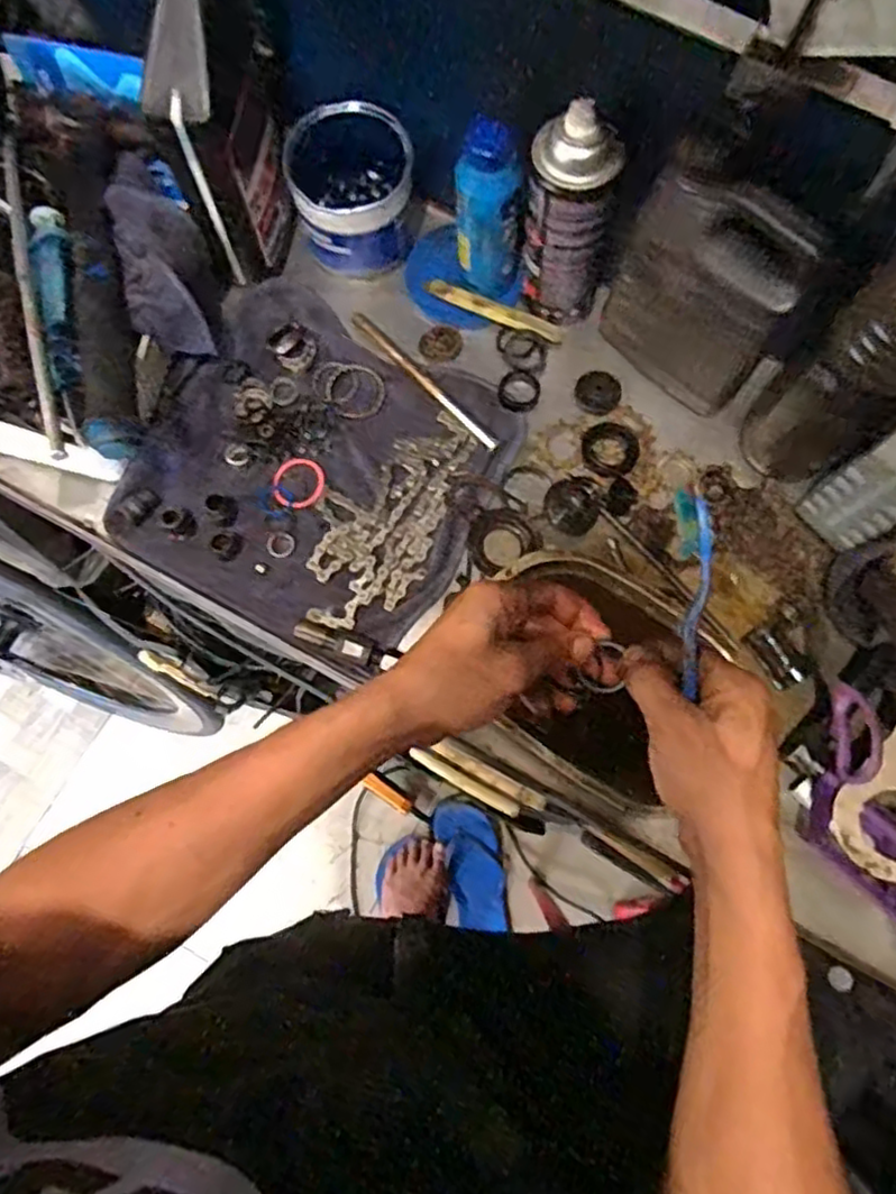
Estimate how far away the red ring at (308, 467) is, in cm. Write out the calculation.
Edge pixels: (270, 486), (326, 485)
Physical size ≈ 4.5 cm
Size in pixels = √((326 − 270)² + (486 − 485)²) = 56 px
Focal length ≈ 750 px
Depth = focal length × physical size / size in pixels = 750 × 4.5 / 56 = 60.3 cm
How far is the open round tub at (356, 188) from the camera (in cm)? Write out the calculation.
Edge pixels: (348, 100), (348, 277)
Physical size ≈ 15.2 cm
Size in pixels = 277 − 100 = 177 px
Depth = focal length × physical size / size in pixels = 750 × 15.2 / 177 = 64.4 cm
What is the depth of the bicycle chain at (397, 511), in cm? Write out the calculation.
Edge pixels: (439, 412), (331, 628)
Physical size ≈ 19.5 cm
Size in pixels = √((439 − 331)² + (628 − 412)²) = 241 px
Depth = focal length × physical size / size in pixels = 750 × 19.5 / 241 = 60.7 cm
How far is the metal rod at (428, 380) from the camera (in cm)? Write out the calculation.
Edge pixels: (353, 315), (496, 449)
Physical size ≈ 16.9 cm
Size in pixels = √((496 − 353)² + (449 − 315)²) = 196 px
Depth = focal length × physical size / size in pixels = 750 × 16.9 / 196 = 64.7 cm
